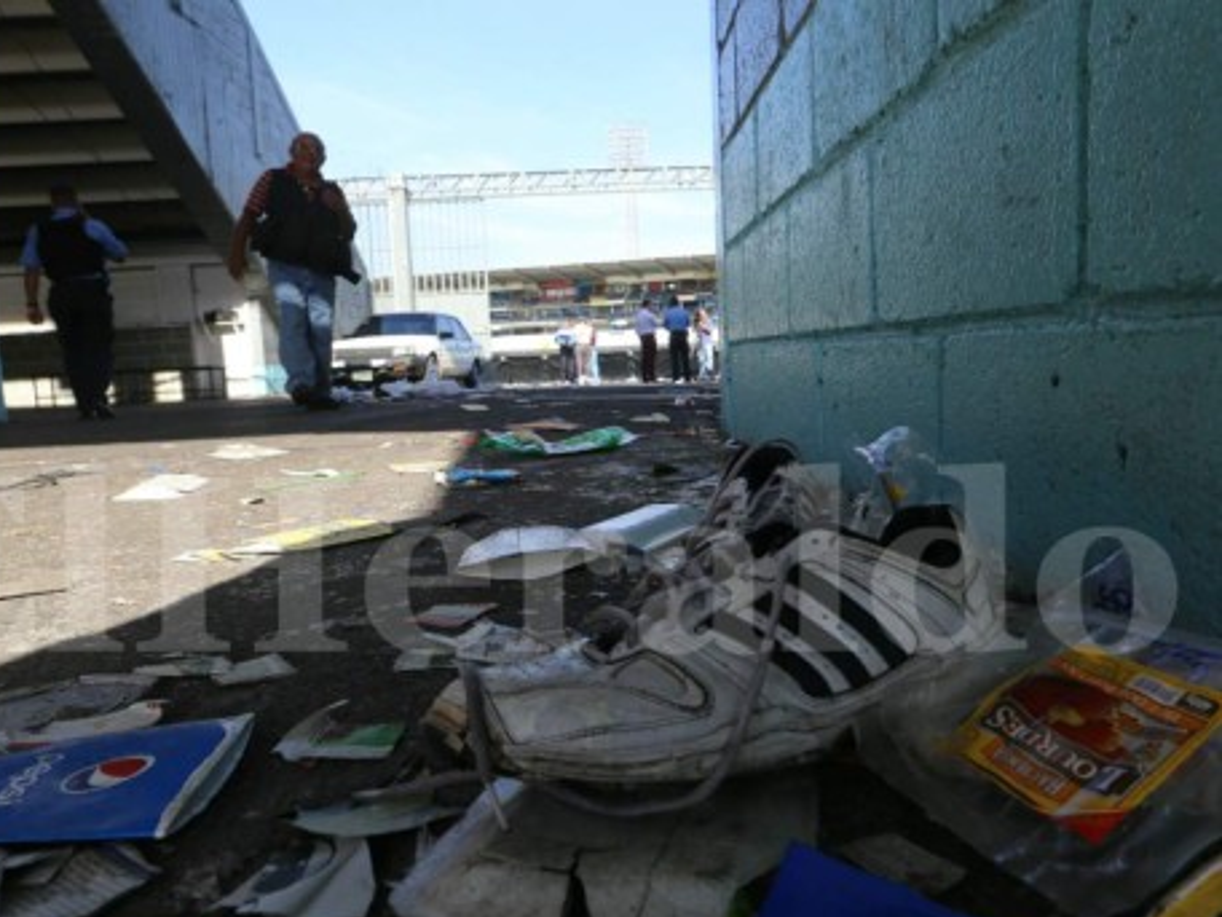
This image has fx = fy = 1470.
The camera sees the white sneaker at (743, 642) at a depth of 0.76 m.
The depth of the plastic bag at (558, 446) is 2.38 m.
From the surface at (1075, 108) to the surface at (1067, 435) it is 0.20 m.
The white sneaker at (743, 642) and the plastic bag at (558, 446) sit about 1.63 m from each other.
